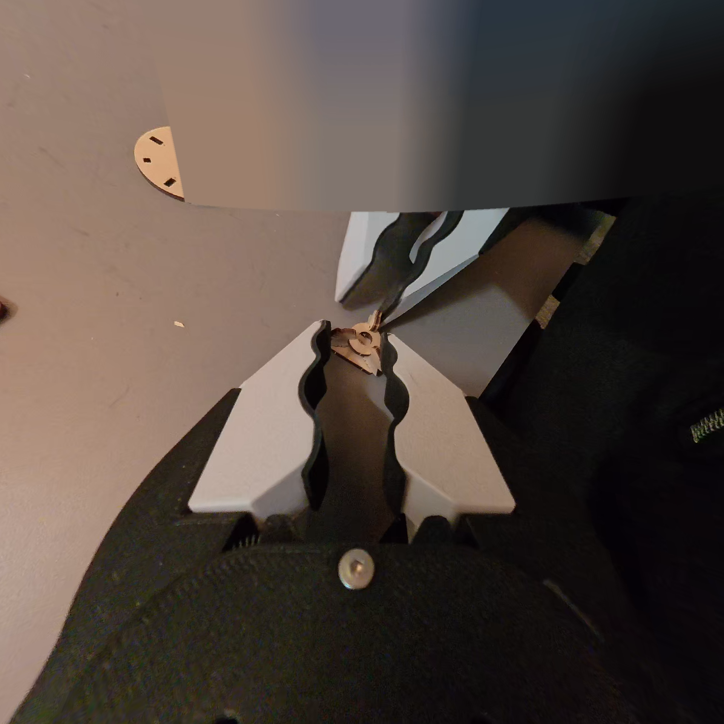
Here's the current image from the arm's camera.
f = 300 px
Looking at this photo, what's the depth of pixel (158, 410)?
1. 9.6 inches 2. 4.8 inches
2
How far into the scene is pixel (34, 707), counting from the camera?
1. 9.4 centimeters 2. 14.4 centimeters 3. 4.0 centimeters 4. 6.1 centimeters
3
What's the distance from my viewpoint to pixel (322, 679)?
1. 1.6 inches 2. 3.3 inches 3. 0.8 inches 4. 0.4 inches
1
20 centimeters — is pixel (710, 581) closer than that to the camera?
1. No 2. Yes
2
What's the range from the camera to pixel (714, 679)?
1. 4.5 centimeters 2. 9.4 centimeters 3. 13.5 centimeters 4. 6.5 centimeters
2
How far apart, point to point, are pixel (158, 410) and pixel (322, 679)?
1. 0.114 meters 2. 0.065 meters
1
